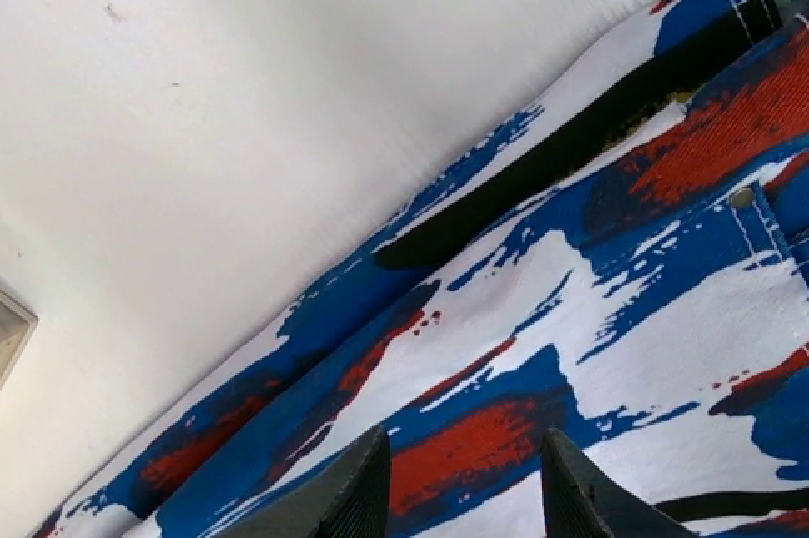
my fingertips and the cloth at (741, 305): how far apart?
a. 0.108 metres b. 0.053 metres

a

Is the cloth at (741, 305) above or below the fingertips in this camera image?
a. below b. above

b

